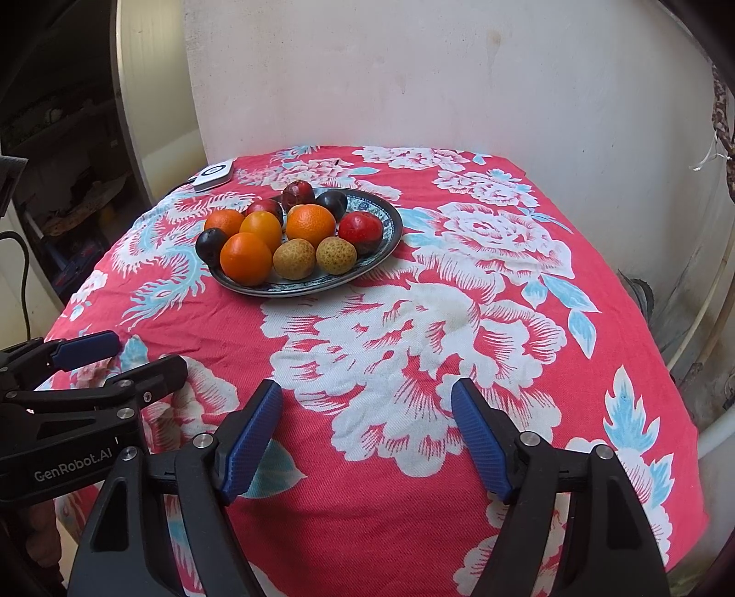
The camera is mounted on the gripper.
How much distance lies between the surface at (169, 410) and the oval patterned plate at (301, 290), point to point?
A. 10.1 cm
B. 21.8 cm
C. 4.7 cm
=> A
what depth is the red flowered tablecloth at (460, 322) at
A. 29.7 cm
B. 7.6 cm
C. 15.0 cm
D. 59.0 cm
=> C
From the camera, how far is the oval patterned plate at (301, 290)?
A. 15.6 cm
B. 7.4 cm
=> A
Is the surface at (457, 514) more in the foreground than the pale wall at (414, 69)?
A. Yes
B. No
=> A
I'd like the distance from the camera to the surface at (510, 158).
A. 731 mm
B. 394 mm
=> B
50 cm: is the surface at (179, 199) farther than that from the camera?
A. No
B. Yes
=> A
